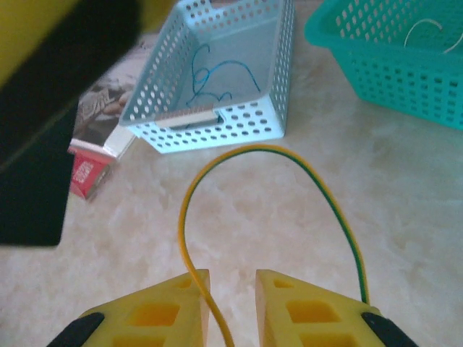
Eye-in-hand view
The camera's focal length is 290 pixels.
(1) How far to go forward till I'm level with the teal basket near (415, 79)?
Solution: 17.6 centimeters
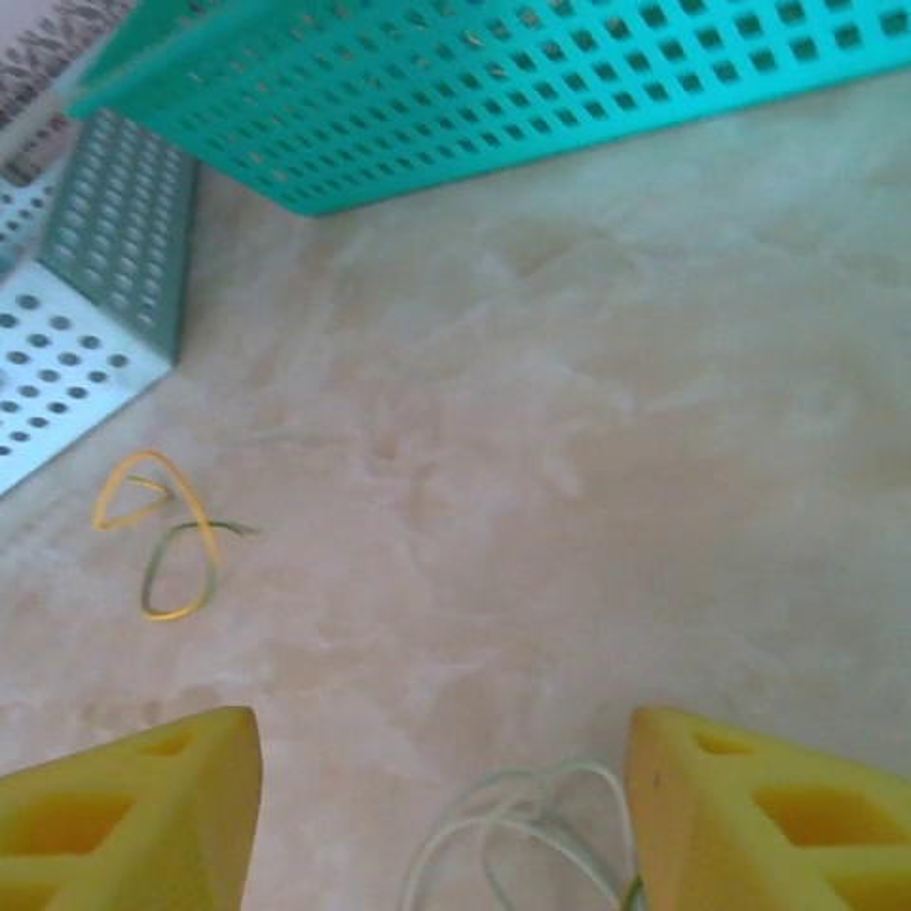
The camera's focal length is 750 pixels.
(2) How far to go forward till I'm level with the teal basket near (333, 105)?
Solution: 22.9 centimeters
